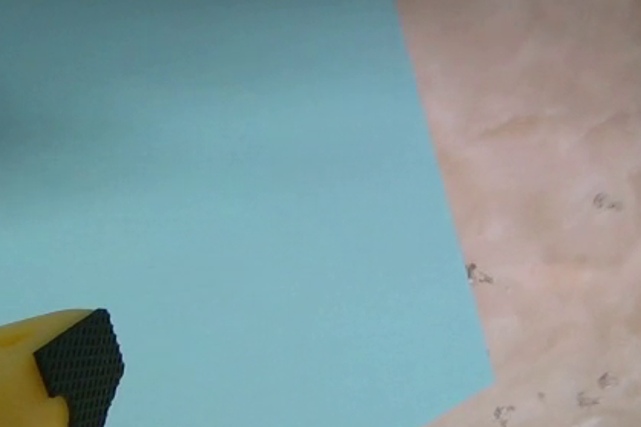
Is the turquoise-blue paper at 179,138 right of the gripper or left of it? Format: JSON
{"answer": "left"}

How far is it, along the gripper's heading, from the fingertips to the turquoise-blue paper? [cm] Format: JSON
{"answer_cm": 5.4}

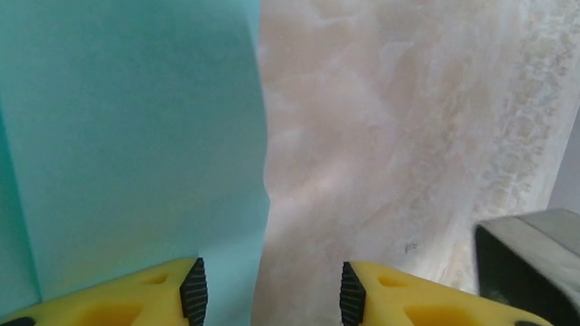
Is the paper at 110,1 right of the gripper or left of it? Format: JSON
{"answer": "left"}

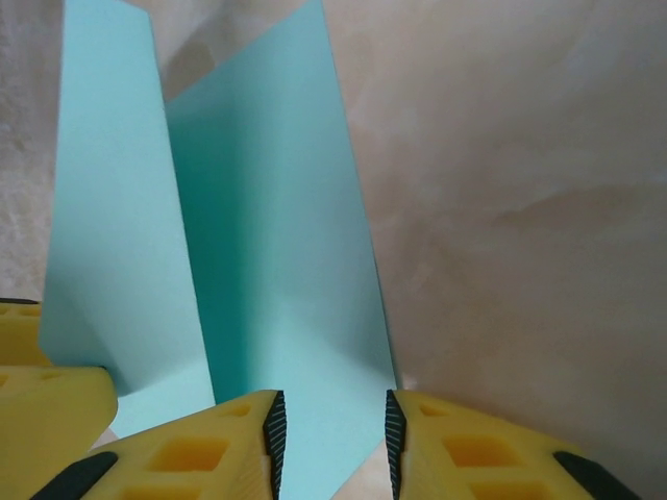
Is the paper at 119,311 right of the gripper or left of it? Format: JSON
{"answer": "left"}

